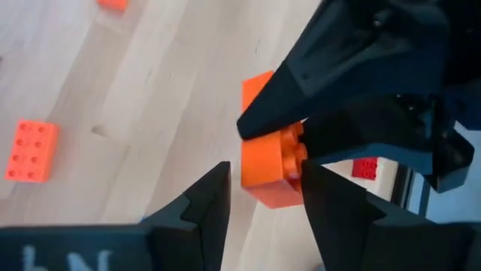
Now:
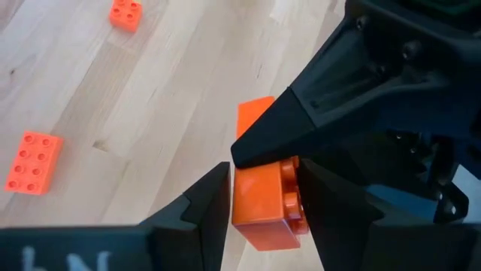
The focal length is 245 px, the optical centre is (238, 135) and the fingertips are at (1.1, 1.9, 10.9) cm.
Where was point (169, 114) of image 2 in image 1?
[166, 95]
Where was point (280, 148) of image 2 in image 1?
[279, 118]
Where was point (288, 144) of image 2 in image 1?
[285, 114]
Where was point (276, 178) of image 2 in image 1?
[277, 144]
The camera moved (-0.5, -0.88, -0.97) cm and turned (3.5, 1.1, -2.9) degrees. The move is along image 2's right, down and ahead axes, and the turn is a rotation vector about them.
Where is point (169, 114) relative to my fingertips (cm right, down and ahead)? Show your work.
In image 1: (166, 95)
Lens distortion: small
With the camera's turn undone = (166, 95) rotated by (-3.5, -1.1, 2.9) degrees = (163, 106)
Parallax in y = 106 − 114 = -8 px, too small to triangulate
Estimated depth ≈ 33.1 cm
Right of the camera = (x − centre x) × depth / focal length = (169 − 238) × 33.1 / 245 = -9.3 cm
Down from the camera = (y − centre y) × depth / focal length = (114 − 135) × 33.1 / 245 = -2.8 cm
Offset = (right, down, depth) − fingertips = (-9.3, -2.8, 33.1) − (1.1, 1.9, 10.9) = (-10.4, -4.7, 22.2) cm
Between the fingers? no
